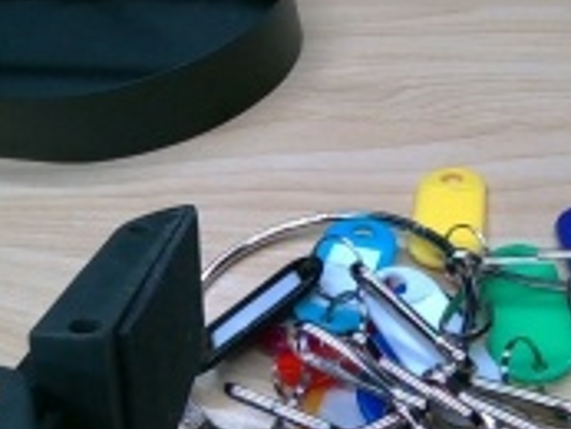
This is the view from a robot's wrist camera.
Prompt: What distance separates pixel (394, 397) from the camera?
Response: 15.7 cm, roughly.

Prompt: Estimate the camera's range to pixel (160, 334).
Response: Pixel (160, 334) sits about 8.3 cm away.

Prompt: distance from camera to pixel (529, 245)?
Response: Looks like 20.3 cm.

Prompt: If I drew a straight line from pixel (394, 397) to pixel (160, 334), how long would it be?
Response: I'd say 8.8 cm.

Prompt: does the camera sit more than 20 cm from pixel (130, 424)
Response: Nope

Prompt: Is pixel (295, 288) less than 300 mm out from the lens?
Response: Yep

